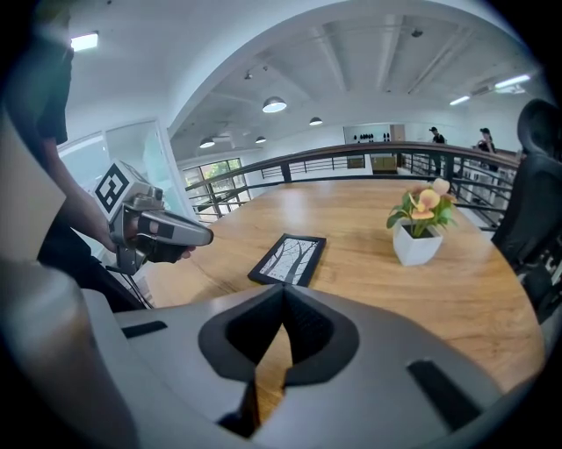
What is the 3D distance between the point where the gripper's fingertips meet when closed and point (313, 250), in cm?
18.2

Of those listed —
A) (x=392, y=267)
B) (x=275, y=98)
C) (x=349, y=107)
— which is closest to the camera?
(x=392, y=267)

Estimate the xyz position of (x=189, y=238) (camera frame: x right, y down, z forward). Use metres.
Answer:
(-0.129, 0.024, 0.160)

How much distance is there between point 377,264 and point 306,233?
187mm

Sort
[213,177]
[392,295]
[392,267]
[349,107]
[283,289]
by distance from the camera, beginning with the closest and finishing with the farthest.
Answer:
[283,289]
[392,295]
[392,267]
[213,177]
[349,107]

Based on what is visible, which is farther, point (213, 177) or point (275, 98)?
point (275, 98)

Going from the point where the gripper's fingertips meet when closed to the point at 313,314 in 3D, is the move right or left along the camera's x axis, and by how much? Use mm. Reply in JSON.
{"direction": "right", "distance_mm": 25}

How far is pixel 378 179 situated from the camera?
2.301ft

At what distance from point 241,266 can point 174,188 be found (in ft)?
8.332

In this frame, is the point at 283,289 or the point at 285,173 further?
the point at 285,173

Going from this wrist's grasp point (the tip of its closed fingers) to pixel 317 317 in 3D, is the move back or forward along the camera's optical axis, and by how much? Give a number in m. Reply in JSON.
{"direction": "back", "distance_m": 0.041}

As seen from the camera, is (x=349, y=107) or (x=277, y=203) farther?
(x=349, y=107)

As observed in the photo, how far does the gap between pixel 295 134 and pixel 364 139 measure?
322.2cm

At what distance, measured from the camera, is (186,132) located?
3.264m

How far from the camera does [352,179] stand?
849mm

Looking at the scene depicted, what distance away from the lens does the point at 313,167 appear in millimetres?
5784

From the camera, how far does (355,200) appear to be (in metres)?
0.484

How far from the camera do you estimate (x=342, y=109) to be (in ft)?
13.159

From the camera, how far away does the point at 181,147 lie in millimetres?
3365

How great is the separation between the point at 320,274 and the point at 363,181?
2.383 ft

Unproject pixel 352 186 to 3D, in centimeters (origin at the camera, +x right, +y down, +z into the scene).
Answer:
(37.8, -18.8, 65.7)

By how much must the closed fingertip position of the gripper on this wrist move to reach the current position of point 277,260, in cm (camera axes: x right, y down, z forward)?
(-0.5, 2.9, 16.3)

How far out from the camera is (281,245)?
0.313 meters

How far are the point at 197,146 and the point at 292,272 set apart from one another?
5.377 metres

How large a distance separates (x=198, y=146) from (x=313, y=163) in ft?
15.802

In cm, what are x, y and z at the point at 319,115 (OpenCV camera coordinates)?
(146.5, -426.0, 439.9)

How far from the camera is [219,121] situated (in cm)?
373.0
